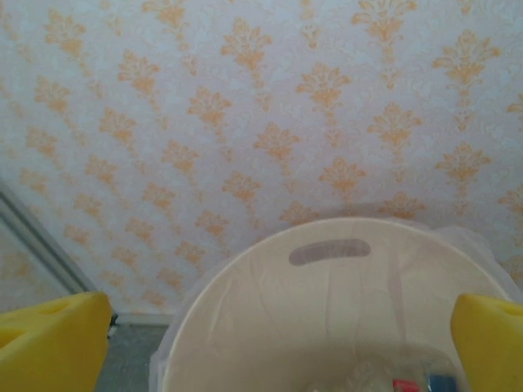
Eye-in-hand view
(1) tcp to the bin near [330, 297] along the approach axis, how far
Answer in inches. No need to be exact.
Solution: 9
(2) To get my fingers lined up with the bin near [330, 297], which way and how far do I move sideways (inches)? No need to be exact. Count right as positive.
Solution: 2
